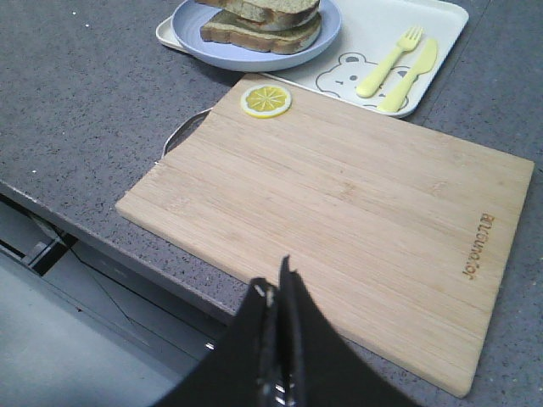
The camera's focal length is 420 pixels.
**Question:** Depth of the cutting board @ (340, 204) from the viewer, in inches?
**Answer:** Depth: 15.1 in.

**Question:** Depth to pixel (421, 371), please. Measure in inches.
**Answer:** Approximately 11.6 in.

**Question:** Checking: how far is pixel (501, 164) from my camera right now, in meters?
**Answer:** 0.403 m, roughly.

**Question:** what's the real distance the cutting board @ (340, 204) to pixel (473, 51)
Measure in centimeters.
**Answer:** Somewhere around 32.4 cm.

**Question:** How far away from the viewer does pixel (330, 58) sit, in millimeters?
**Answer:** 548 mm or so.

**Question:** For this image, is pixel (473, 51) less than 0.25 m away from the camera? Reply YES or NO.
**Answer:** NO

